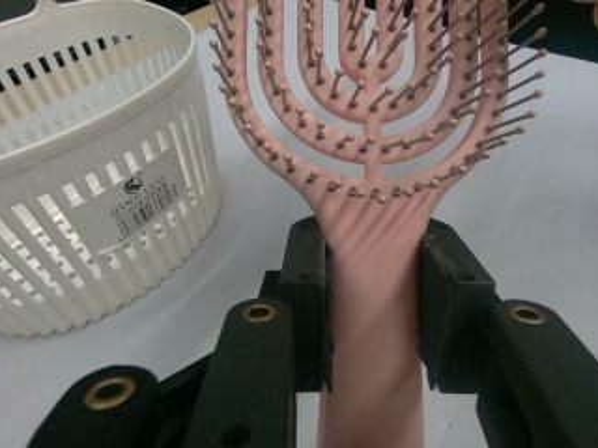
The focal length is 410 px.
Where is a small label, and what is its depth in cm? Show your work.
Location: (116, 213)
Opposite edges: (80, 236), (182, 173)
Size in pixels = √((182 − 80)² + (236 − 173)²) = 120 px
Real size ≈ 4.9 cm
Distance from the camera = focal length × real size ÷ size in pixels = 410 × 4.9 ÷ 120 = 16.7 cm
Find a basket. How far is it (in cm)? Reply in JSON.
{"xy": [77, 189], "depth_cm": 14.7}
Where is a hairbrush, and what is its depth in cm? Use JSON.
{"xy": [348, 195], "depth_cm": 7.9}
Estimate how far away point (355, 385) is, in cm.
8.3
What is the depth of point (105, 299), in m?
0.188
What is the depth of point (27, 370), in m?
0.183
